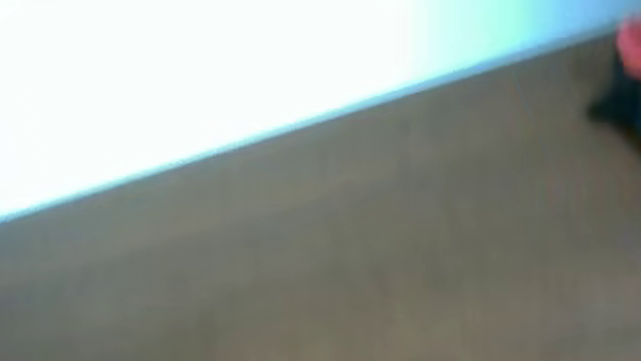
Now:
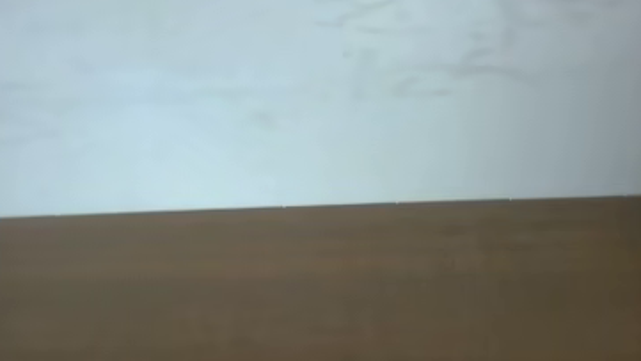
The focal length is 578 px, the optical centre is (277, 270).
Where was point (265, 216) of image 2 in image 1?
[246, 151]
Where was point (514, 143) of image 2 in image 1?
[443, 30]
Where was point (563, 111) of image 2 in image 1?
out of view
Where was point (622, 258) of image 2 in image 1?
[547, 121]
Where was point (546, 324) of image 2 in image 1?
[489, 202]
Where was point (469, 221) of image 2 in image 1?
[419, 112]
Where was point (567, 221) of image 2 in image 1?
[500, 91]
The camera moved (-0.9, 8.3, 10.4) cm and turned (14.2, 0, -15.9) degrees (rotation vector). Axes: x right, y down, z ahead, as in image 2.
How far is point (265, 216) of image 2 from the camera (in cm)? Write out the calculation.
In image 1: (246, 151)
Lens distortion: small
Without the rotation = (246, 151) rotated by (-14.2, 0, 15.9) degrees = (260, 290)
Disparity in y = 290 − 216 = 74 px
Pixels from centre = 290 − 270 = 20 px
Depth = (focal length × move down − pixels from centre × move ahead) / disparity = (578 × 8.3 − 20 × 10.4) / 74 = (4797.4 − 208) / 74 = 4589.4 / 74 = 62.0 cm
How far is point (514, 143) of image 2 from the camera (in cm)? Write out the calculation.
In image 1: (443, 30)
Lens distortion: small
Without the rotation = (443, 30) rotated by (-14.2, 0, 15.9) degrees = (470, 234)
Disparity in y = 234 − 143 = 91 px
Pixels from centre = 234 − 270 = -36 px
Depth = (focal length × move down − pixels from centre × move ahead) / disparity = (578 × 8.3 − (-36) × 10.4) / 91 = (4797.4 − (-374.4)) / 91 = 5171.8 / 91 = 56.8 cm
